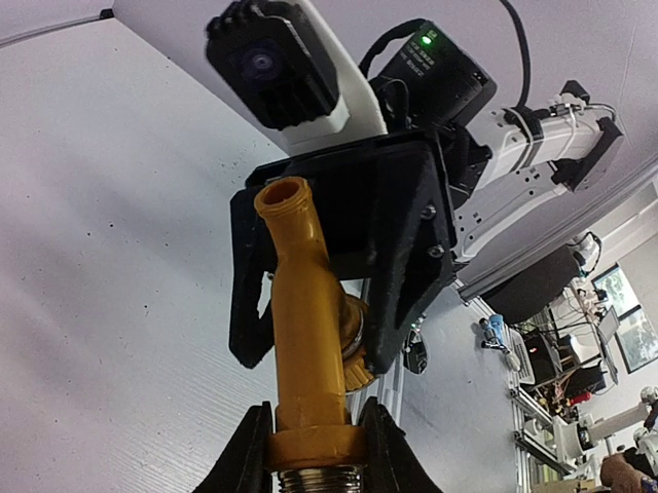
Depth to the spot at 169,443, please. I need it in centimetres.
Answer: 25.9 centimetres, roughly.
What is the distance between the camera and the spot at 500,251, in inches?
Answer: Around 28.4 inches.
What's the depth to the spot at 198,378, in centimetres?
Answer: 31.7 centimetres, roughly.
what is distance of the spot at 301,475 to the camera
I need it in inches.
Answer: Approximately 2.5 inches.
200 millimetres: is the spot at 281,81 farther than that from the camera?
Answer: no
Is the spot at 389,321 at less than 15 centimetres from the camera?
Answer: yes
